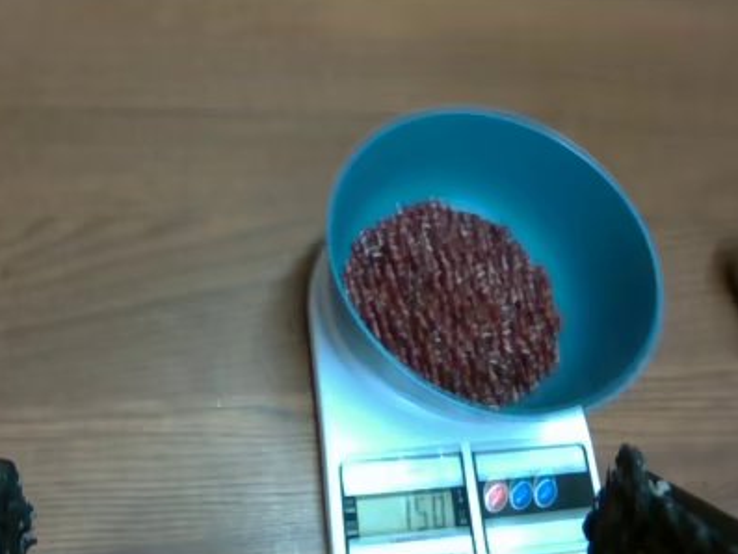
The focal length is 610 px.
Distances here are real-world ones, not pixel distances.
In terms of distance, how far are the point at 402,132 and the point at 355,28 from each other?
0.217 metres

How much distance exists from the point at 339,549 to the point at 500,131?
23.6 cm

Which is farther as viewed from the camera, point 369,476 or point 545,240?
point 545,240

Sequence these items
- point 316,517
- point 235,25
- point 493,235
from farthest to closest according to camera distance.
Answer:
point 235,25, point 493,235, point 316,517

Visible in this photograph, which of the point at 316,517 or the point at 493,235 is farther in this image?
the point at 493,235

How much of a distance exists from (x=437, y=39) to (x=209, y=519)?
408 mm

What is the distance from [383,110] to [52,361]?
289 millimetres

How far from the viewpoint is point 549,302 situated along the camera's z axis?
1.169 ft

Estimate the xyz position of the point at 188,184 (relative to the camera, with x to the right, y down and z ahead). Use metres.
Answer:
(-0.119, -0.061, 0.390)

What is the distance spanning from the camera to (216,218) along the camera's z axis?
38.3cm

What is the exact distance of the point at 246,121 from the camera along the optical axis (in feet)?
1.395

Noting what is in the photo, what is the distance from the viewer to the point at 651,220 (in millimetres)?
470

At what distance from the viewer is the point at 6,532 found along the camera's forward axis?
0.086 metres

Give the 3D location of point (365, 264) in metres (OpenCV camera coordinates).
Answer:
(-0.003, -0.007, 0.335)

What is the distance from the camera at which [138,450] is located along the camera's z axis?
0.308 metres

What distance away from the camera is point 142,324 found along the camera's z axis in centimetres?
33.9

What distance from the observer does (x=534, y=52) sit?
20.91 inches

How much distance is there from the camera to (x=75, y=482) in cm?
29.3

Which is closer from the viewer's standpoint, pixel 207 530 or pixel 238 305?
pixel 207 530

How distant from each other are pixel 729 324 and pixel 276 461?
1.091 ft

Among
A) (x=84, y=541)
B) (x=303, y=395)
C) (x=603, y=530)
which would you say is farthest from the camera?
(x=303, y=395)

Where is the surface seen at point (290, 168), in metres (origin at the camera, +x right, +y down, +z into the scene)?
(-0.055, -0.075, 0.415)

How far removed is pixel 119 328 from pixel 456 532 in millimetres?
215
